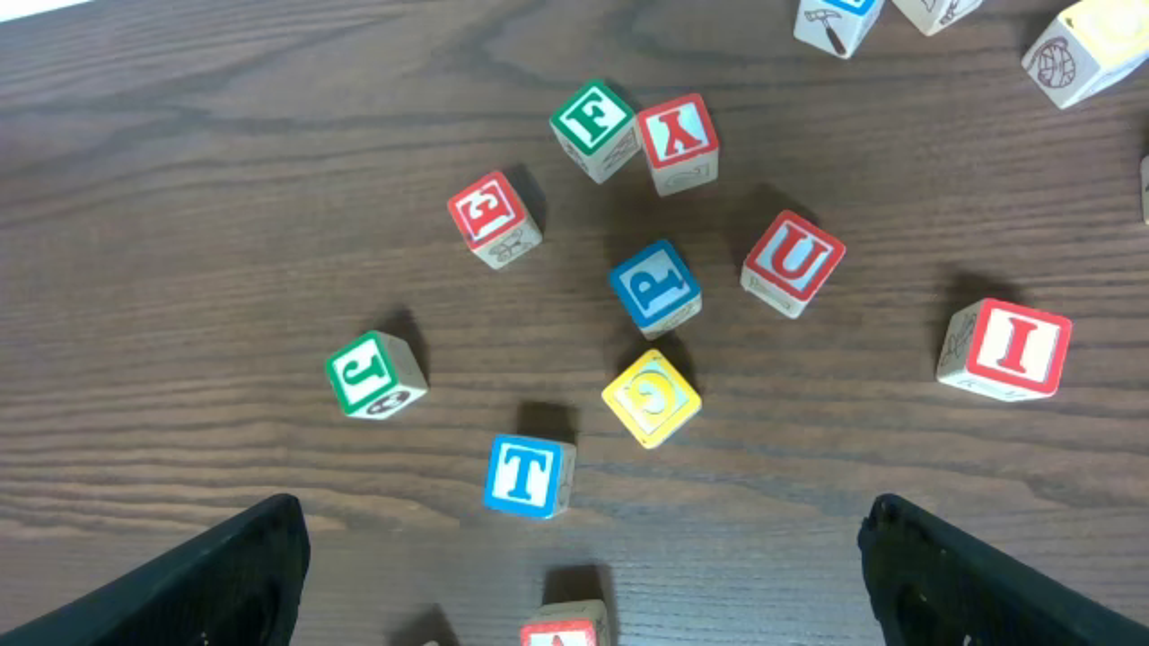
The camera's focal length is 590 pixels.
<question>Estimate the yellow cube near (652, 401)'s real width, not how big it looks in the image.</question>
<answer>3.0 centimetres</answer>
<question>I need the actual distance from the yellow cube near (652, 401) to the blue cube near (652, 280), not the on-screen one.</question>
<answer>5.0 centimetres</answer>
